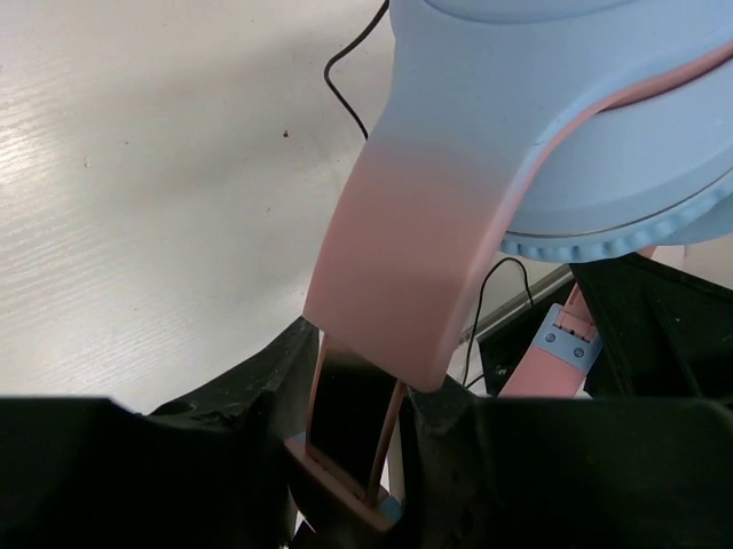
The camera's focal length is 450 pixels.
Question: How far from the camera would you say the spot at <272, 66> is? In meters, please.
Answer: Roughly 0.285 meters.

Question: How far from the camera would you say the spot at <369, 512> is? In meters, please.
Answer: Roughly 0.084 meters.

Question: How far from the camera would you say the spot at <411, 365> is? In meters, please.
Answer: Roughly 0.078 meters.

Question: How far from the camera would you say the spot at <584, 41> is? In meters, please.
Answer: Roughly 0.072 meters.

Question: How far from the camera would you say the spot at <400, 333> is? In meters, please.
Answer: Roughly 0.079 meters.

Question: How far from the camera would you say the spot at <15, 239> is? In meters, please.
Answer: Roughly 0.239 meters.

